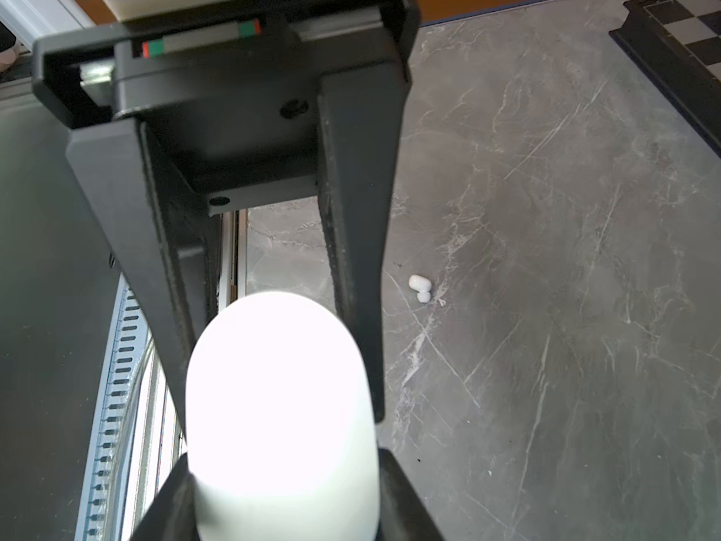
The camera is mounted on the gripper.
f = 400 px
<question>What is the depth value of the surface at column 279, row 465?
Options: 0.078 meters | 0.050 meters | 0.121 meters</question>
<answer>0.078 meters</answer>
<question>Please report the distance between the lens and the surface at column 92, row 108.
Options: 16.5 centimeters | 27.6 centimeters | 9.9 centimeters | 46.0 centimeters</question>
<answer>9.9 centimeters</answer>
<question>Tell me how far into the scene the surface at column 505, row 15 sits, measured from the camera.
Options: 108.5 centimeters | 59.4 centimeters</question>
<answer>59.4 centimeters</answer>
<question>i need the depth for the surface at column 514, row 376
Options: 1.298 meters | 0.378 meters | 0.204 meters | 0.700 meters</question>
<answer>0.378 meters</answer>
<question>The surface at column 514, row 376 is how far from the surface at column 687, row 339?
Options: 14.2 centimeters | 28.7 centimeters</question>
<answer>14.2 centimeters</answer>
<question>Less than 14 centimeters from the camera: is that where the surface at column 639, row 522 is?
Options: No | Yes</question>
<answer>No</answer>
